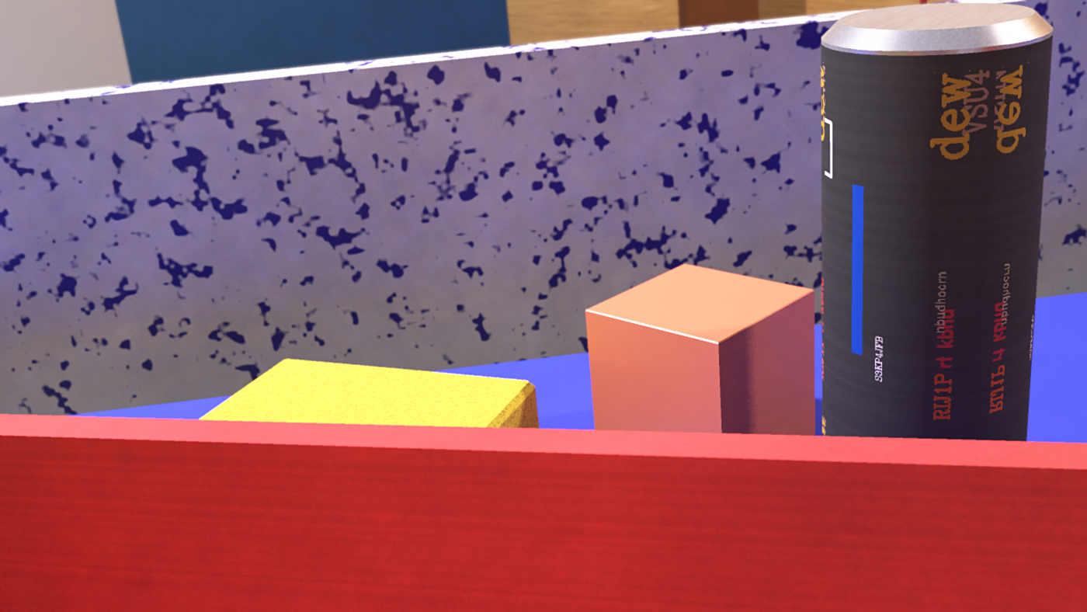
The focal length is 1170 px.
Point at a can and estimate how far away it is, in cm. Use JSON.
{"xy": [932, 219], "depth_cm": 27.4}
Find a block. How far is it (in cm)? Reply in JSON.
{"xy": [704, 356], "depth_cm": 32.8}
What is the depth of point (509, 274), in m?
0.523
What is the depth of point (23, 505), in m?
0.250
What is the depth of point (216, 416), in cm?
35.9
